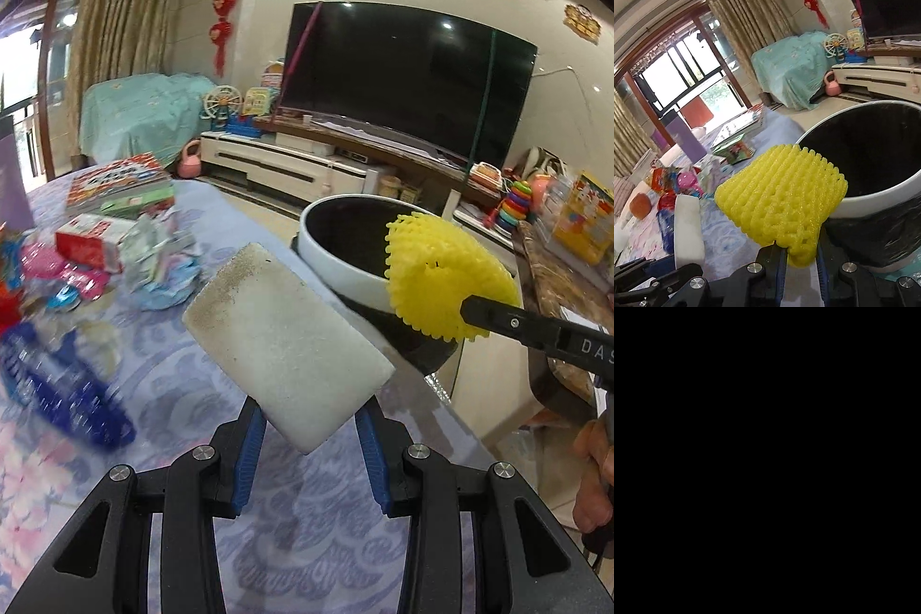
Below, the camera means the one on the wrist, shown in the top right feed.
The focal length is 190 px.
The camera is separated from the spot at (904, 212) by 4.7 in.
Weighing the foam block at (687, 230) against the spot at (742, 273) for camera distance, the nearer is the spot at (742, 273).
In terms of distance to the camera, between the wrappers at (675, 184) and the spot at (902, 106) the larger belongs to the wrappers at (675, 184).
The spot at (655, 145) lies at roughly 95.0 in from the camera.
